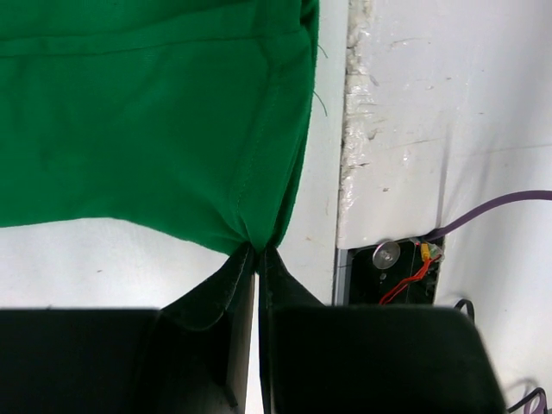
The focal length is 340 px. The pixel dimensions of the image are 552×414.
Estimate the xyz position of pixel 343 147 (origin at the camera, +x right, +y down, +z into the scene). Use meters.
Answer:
(0.058, -0.052, 0.273)

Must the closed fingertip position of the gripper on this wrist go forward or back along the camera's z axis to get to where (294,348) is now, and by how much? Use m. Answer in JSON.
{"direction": "back", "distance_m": 0.117}

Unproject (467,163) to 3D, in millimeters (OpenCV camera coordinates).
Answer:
(187, -47, 319)

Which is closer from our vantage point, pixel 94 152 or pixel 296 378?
pixel 296 378

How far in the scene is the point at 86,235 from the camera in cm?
23.7

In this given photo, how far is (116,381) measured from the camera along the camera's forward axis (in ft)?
0.100

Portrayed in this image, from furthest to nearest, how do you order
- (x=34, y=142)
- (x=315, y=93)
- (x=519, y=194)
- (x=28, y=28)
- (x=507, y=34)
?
(x=519, y=194)
(x=507, y=34)
(x=315, y=93)
(x=34, y=142)
(x=28, y=28)

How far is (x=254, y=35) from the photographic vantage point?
0.197m

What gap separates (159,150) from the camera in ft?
0.718

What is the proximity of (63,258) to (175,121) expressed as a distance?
0.128 metres

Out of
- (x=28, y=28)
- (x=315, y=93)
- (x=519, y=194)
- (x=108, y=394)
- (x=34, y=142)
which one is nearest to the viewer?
(x=108, y=394)

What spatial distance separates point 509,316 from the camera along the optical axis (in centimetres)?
43.8

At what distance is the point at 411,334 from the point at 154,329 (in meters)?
0.026

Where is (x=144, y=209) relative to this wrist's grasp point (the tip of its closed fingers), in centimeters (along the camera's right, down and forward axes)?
(-8.4, -1.9, 8.5)

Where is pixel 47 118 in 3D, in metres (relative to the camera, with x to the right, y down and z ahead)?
(-0.135, -0.056, 0.199)

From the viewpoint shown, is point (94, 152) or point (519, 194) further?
point (519, 194)

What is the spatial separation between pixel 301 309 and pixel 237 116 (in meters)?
0.197

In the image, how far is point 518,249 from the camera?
0.394 metres

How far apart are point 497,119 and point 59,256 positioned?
38.6 cm

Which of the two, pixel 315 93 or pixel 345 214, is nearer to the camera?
pixel 315 93

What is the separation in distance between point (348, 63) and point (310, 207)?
4.52 inches

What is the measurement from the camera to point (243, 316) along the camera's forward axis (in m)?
0.073

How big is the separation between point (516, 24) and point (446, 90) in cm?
7.7

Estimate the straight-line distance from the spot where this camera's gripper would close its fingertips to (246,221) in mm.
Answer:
15

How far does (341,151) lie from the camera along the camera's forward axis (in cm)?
27.3

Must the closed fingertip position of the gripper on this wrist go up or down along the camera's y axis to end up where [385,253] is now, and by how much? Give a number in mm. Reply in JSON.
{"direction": "down", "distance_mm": 23}

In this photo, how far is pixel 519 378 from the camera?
1.662 ft
